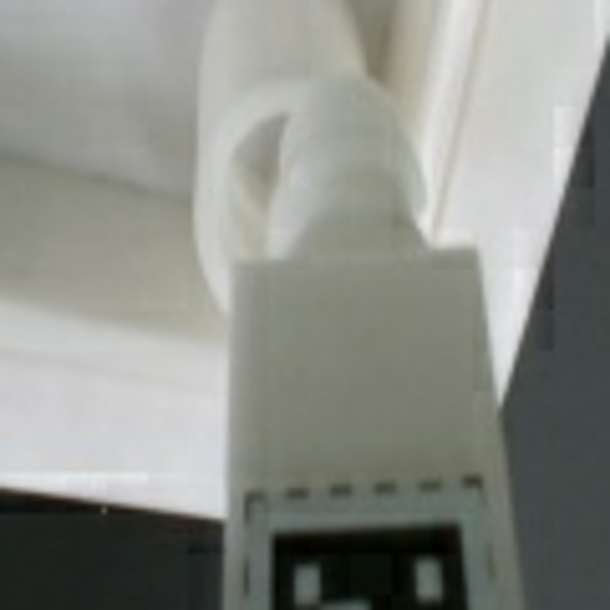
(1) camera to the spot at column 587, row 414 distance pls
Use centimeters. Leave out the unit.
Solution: 20.5
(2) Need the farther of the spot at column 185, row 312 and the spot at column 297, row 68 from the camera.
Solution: spot at column 185, row 312
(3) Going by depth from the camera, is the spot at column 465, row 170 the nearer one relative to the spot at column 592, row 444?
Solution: Yes
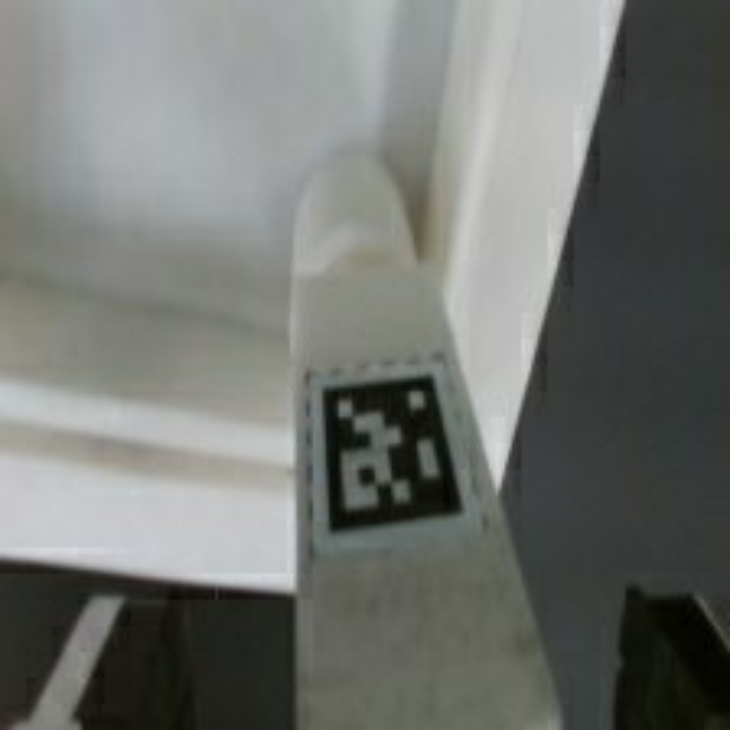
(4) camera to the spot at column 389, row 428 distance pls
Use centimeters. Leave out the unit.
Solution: 8.7
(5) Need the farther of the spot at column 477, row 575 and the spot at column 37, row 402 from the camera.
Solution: spot at column 37, row 402
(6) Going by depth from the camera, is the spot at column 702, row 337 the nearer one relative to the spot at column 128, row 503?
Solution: No
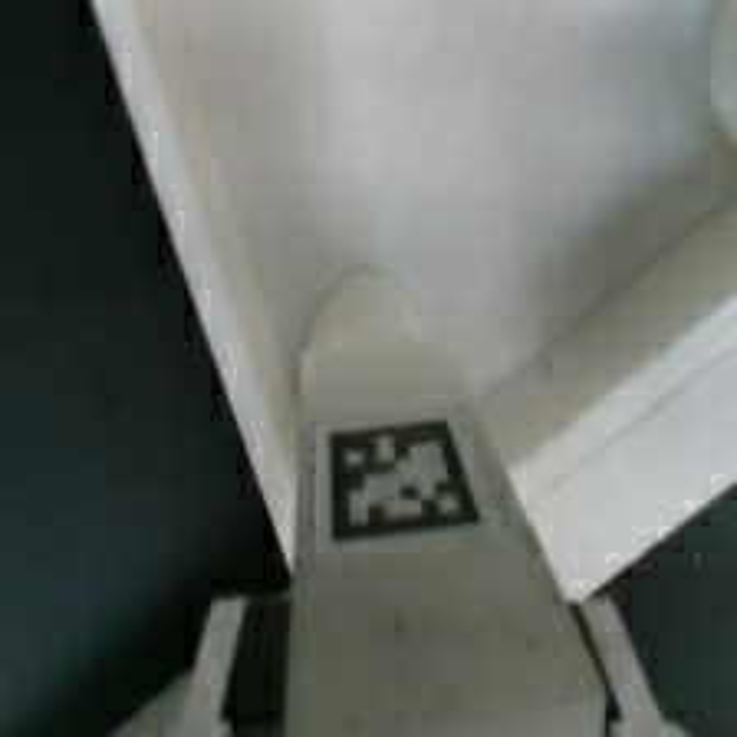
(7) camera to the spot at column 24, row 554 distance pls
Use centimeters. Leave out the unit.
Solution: 14.9
